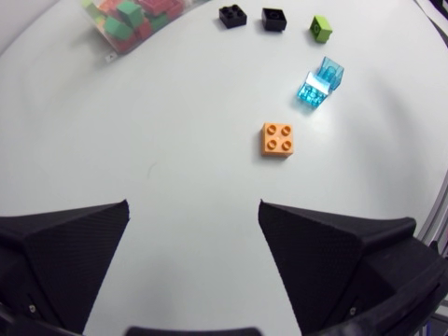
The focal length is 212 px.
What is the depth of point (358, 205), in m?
0.191
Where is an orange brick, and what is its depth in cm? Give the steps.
Location: (278, 140)
Endpoints: (277, 123), (277, 156)
Span in pixels = 156 − 123 = 33 px
Actual span ≈ 3.4 cm
Distance = focal length × actual span / span in pixels = 212 × 3.4 / 33 = 21.8 cm
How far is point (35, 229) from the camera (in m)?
0.043
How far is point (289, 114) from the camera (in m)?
0.229
